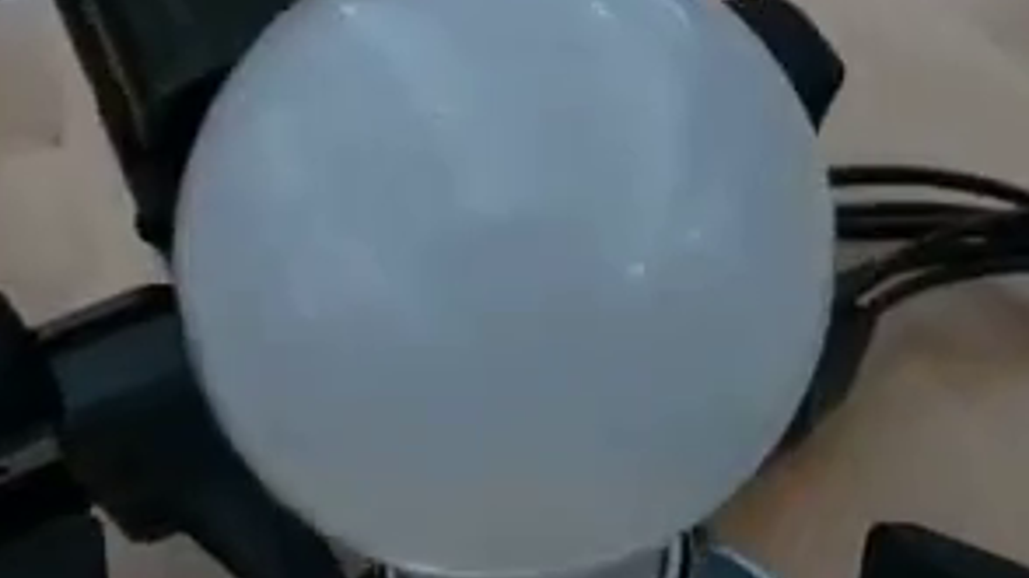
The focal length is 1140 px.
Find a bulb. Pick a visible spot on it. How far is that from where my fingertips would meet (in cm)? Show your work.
Where the fingertips would meet: pixel (488, 553), depth ≈ 10.9 cm
Bulb: pixel (505, 201), depth ≈ 9.0 cm
Forward = object depth - fingertip depth = 9.0 - 10.9 = -1.9 cm
Right of the fingertips ≈ 0.0 cm
Down from the fingertips ≈ -3.1 cm
Straight-line distance = √(forward² + right² + down²) = √((-1.9)² + 0.0² + (-3.1)²) = 3.6 cm
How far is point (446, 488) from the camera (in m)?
0.095
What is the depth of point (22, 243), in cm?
34.2
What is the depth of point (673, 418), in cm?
9.2
